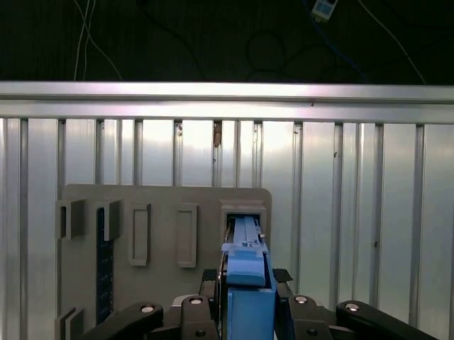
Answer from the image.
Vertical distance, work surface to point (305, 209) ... 0 centimeters.
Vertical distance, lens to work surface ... 28 centimeters.
